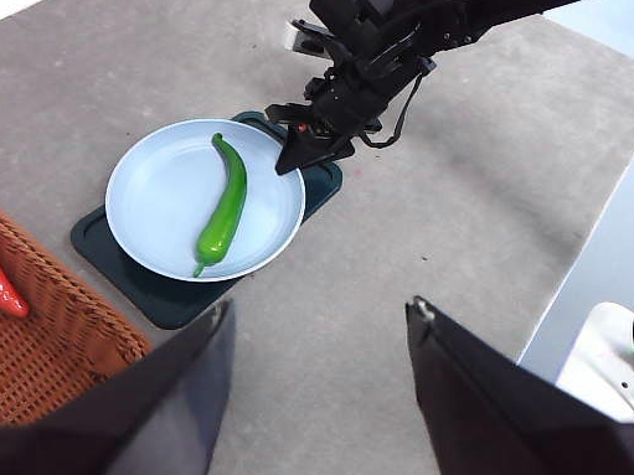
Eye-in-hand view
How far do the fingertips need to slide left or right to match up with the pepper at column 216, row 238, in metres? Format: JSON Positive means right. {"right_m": -0.106}
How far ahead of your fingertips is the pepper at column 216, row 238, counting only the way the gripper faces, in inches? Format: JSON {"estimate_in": 15.7}
